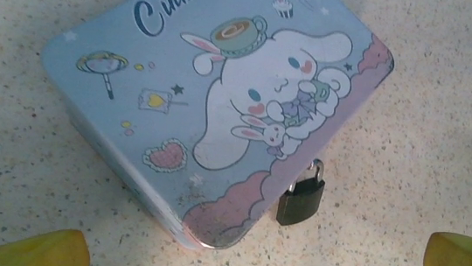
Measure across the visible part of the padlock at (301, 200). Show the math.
Physical span ≈ 4.3 cm
Edge pixels: (280, 224), (322, 177)
Span in pixels = √((322 - 280)² + (224 - 177)²) = 63 px
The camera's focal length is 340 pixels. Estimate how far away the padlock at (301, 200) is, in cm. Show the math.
Distance = focal length · physical span / span in pixels = 340 · 4.3 / 63 = 23.2 cm
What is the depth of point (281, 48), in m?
0.198
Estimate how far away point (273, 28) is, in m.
0.202
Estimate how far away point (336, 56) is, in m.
0.209
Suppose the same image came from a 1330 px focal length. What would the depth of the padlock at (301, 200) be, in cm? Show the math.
Distance = focal length · physical span / span in pixels = 1330 · 4.3 / 63 = 90.8 cm
